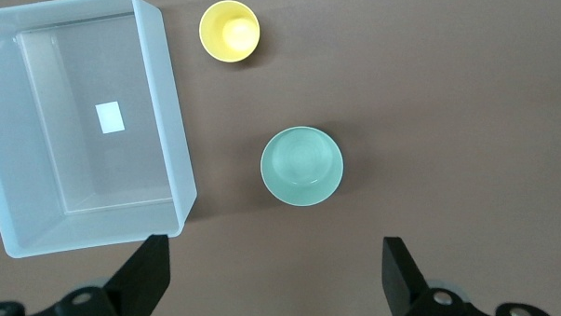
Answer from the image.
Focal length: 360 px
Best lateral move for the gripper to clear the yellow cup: right.
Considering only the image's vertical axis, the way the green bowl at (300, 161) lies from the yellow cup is down.
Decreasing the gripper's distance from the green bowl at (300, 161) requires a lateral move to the right.
